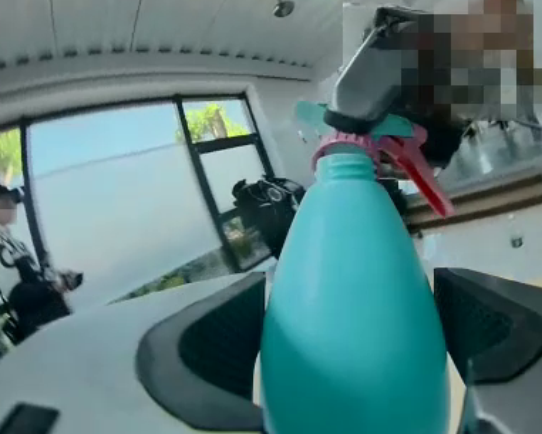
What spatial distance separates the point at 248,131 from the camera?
2.884 m

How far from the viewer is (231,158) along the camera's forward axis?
2.702m

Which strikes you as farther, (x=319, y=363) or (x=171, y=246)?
(x=171, y=246)

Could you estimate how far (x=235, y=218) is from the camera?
2676mm

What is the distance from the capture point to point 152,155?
2286 mm

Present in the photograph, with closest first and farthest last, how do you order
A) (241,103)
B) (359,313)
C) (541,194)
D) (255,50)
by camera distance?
(359,313) → (541,194) → (255,50) → (241,103)

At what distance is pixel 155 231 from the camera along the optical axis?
226.4 cm

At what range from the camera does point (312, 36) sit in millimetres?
2186

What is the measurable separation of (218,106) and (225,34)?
92.3 centimetres

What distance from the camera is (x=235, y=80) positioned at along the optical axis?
2.448m

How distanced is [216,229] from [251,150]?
1109 millimetres

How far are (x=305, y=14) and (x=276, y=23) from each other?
346mm

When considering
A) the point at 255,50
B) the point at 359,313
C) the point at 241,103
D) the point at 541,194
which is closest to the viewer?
the point at 359,313

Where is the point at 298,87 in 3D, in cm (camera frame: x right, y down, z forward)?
(32.1, -202.6, 300.7)

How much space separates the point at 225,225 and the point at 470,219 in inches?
115.58

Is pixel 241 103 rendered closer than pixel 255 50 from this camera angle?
No

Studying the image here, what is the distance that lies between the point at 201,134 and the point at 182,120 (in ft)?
0.887

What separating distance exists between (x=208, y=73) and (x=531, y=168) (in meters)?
4.083

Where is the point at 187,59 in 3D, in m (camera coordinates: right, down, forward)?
(-1.054, -1.642, 2.052)

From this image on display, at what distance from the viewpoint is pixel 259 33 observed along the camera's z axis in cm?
198.3

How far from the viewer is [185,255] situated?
238.7 cm

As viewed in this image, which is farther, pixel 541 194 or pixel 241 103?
pixel 241 103

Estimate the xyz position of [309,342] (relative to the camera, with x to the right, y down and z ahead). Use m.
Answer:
(0.010, 0.043, 0.070)
